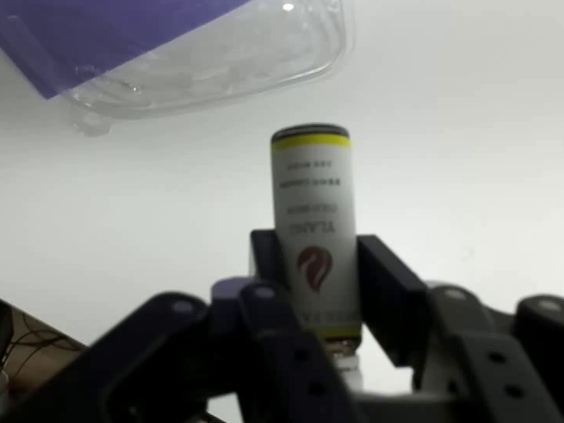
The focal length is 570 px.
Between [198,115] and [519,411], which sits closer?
[519,411]

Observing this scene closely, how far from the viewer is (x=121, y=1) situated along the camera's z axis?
298 mm

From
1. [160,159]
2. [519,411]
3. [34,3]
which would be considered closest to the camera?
[519,411]

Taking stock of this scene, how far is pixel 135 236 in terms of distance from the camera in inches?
16.93

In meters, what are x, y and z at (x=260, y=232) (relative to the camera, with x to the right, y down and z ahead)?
(-0.006, 0.006, 0.164)

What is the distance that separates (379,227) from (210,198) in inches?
4.78

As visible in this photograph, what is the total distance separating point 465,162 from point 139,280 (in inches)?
10.54

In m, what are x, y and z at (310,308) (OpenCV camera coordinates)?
(0.007, 0.026, 0.153)

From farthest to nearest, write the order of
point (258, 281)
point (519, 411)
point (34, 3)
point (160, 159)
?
point (160, 159), point (34, 3), point (258, 281), point (519, 411)

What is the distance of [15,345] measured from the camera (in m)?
1.940

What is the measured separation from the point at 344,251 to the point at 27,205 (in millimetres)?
328

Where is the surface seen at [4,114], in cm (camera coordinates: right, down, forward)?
(-18.0, -6.3, 35.1)

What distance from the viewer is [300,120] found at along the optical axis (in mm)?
352

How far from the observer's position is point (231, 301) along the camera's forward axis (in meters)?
0.128

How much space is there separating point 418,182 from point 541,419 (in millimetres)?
305

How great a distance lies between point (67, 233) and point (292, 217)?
322mm

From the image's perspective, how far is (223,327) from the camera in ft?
0.401

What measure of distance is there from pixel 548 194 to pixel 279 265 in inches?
11.40

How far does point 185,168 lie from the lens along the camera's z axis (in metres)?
0.381

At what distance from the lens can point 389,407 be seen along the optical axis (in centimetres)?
9.7

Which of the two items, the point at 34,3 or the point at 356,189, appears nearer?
the point at 34,3

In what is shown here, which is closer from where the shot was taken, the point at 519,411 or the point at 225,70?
the point at 519,411

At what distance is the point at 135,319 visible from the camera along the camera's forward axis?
0.370 feet
